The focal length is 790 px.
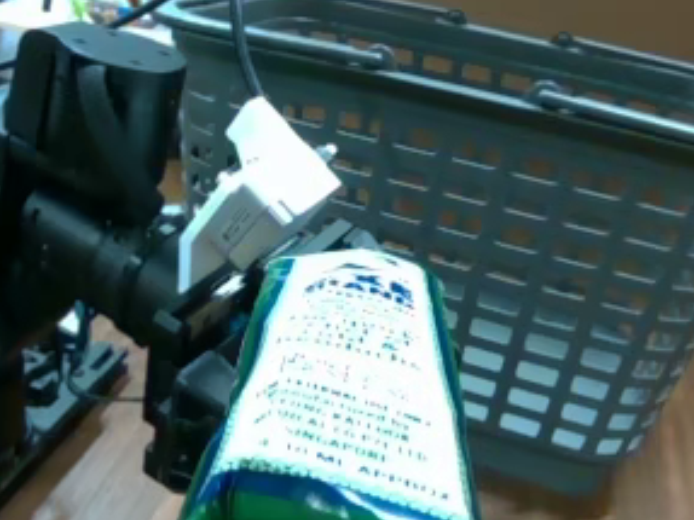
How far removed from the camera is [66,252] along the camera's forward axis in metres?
0.36

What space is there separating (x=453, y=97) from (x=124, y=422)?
0.31 m

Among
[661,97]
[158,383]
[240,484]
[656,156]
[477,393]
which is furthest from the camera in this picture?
[661,97]

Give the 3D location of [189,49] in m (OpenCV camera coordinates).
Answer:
(-0.093, -0.124, 0.460)

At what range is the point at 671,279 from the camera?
0.46 metres

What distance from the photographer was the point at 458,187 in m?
0.47

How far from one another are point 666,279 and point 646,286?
1.2cm

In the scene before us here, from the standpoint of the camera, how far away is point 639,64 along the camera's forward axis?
65.8 centimetres

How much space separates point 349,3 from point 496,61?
0.468ft

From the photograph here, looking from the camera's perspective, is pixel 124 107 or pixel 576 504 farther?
pixel 576 504

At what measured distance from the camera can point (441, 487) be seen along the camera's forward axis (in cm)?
6.9

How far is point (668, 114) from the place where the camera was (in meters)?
0.66

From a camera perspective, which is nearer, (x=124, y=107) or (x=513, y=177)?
(x=124, y=107)

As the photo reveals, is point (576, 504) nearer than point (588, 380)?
No

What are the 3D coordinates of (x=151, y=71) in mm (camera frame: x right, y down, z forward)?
(-85, -82, 338)

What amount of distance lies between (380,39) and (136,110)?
41.2 centimetres

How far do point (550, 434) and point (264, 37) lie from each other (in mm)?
318

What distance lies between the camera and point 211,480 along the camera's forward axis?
6.9 cm

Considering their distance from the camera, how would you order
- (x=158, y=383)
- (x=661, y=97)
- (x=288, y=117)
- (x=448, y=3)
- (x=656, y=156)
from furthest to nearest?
(x=448, y=3) → (x=661, y=97) → (x=288, y=117) → (x=656, y=156) → (x=158, y=383)

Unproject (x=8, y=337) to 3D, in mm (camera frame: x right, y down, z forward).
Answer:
(-168, 38, 387)

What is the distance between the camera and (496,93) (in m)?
0.43

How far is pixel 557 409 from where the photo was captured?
522 millimetres

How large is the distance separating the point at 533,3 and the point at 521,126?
438mm
